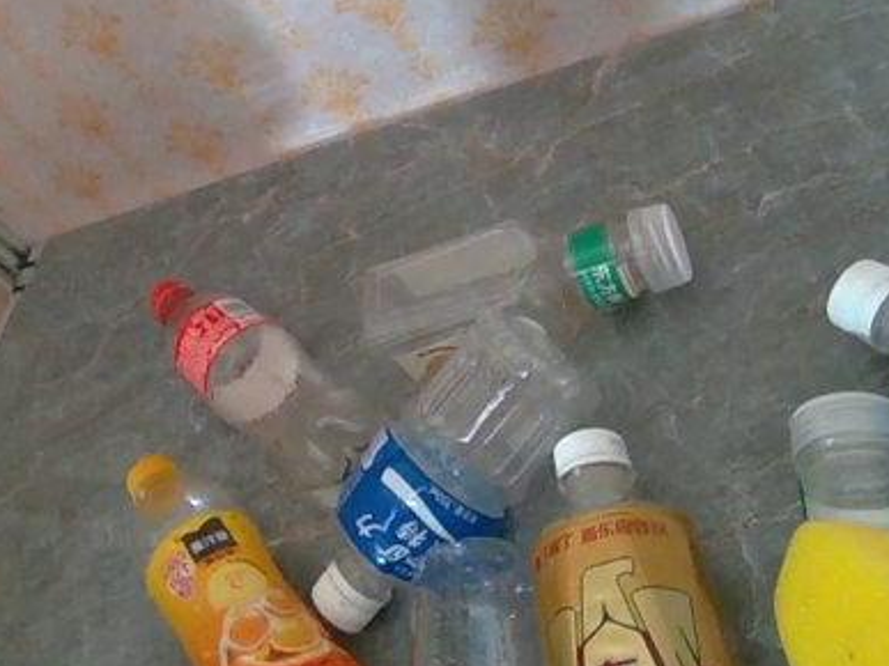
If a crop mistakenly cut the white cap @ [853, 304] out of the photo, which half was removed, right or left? right
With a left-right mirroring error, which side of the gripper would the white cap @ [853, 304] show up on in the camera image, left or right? left
